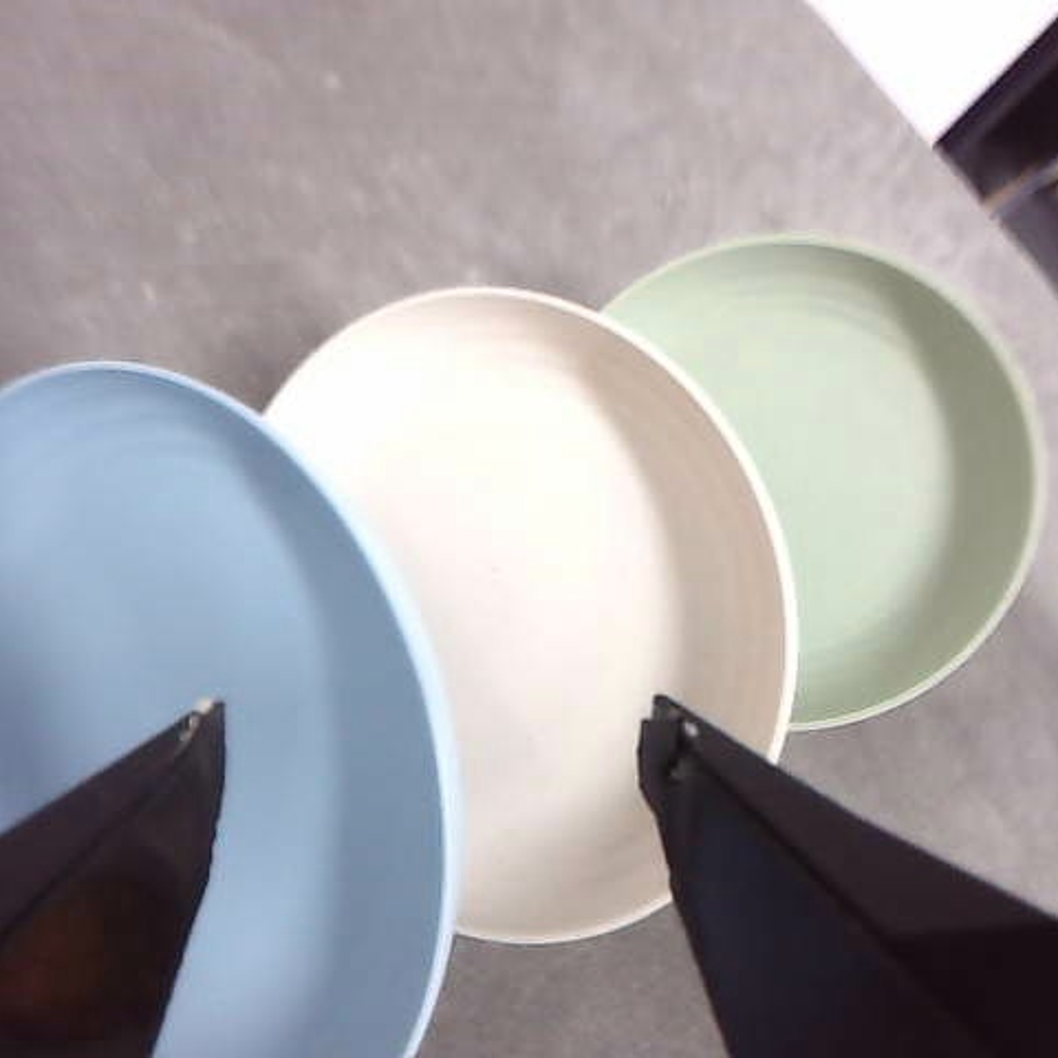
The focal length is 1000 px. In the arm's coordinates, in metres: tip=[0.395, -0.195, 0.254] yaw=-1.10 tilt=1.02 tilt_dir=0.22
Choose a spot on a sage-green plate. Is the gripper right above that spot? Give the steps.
Sage-green plate: pixel (878, 408)
Going straight down, the gripper lands at: (206, 970)
Gap right in the picture ≈ 0.230 m
Gap up in the picture ≈ 0.216 m
Picture right, in the arm's axes = (cos(yaw), sin(yaw)) = (cos(-1.10), sin(-1.10)) = (0.454, -0.891)
Picture up, in the arm's axes = (-sin(yaw), cos(yaw)) = (0.891, 0.454)
Move = gap right · picture right + gap up · picture up = 0.230 · (0.454, -0.891) + 0.216 · (0.891, 0.454) = (0.297, -0.107) m
Goal = tip + move = (0.395, -0.195) + (0.297, -0.107) = (0.692, -0.302) m
Length of the move = √(0.297² + (-0.107)²) = 0.316 m
Lined up (within 0.02 m)? 0.316 ≥ 0.02, so no
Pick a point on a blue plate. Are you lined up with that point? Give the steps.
Blue plate: pixel (109, 549)
Going straight down, the gripper lands at: (206, 970)
Gap right in the picture ≈ -0.044 m
Gap up in the picture ≈ 0.098 m
Picture right, in the arm's axes = (cos(yaw), sin(yaw)) = (cos(-1.10), sin(-1.10)) = (0.454, -0.891)
Picture up, in the arm's axes = (-sin(yaw), cos(yaw)) = (0.891, 0.454)
Move = gap right · picture right + gap up · picture up = -0.044 · (0.454, -0.891) + 0.098 · (0.891, 0.454) = (0.067, 0.084) m
Goal = tip + move = (0.395, -0.195) + (0.067, 0.084) = (0.462, -0.111) m
Length of the move = √(0.067² + 0.084²) = 0.107 m
Lined up (within 0.02 m)? 0.107 ≥ 0.02, so no
